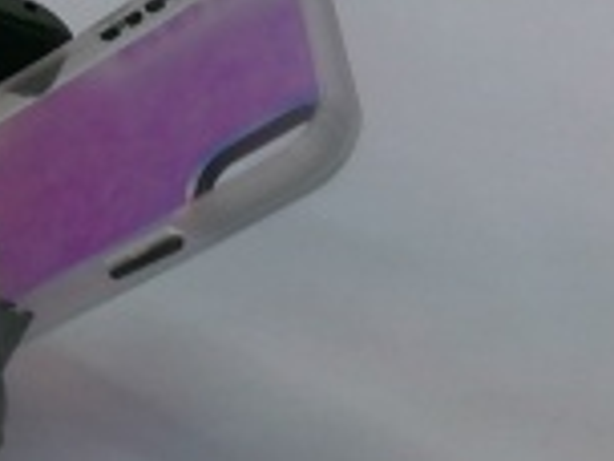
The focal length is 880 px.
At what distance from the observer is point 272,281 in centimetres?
27.0

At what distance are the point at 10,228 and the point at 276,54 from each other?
0.225 ft

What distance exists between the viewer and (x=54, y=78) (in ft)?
0.671

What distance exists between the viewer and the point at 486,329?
0.805ft

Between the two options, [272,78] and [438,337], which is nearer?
[272,78]

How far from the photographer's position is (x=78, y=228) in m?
0.172

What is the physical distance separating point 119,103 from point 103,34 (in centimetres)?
2.2

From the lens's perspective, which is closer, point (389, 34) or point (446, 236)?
point (446, 236)

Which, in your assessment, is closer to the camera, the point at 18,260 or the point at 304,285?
the point at 18,260

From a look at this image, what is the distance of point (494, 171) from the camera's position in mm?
301

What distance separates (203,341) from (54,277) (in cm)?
9.3

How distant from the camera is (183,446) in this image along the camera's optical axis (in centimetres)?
22.4

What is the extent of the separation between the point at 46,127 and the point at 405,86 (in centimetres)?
18.5

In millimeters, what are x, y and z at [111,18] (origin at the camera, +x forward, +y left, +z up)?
(201, 46, 49)

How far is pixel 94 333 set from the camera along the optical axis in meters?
0.261

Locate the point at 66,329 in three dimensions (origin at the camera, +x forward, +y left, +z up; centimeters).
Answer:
(26.3, 7.3, -3.0)

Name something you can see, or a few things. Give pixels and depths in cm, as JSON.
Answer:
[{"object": "case", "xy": [90, 155], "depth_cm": 18.4}]

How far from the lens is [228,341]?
25.2 centimetres
